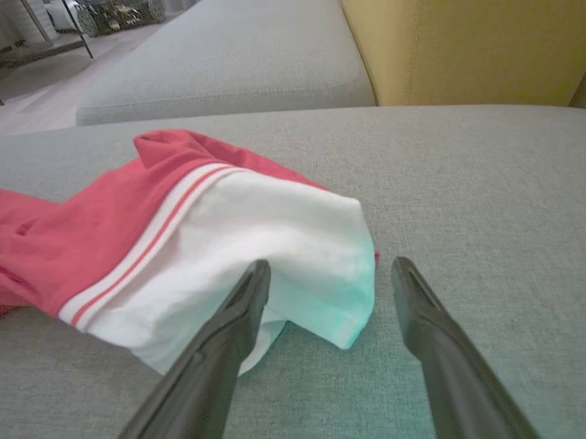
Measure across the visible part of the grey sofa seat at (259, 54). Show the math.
True size ≈ 49.1 cm
Endpoints: (116, 64), (357, 48)
Apparent size = √((357 − 116)² + (64 − 48)²) = 242 px
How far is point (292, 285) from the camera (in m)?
0.13
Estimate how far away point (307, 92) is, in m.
0.51
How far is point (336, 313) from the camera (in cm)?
14.0
